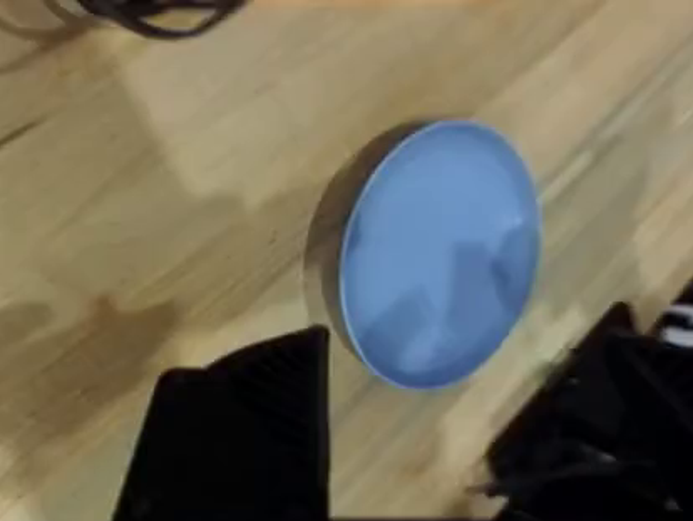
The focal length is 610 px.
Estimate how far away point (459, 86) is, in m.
0.41
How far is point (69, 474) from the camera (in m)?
0.31
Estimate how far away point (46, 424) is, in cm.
29.6
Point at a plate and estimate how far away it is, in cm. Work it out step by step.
Pixel: (444, 252)
Endpoints: (382, 378), (493, 129)
Size in the image = √((493 − 382)² + (378 − 129)²) = 273 px
Real size ≈ 17.9 cm
Depth = focal length × real size / size in the image = 610 × 17.9 / 273 = 40.0 cm
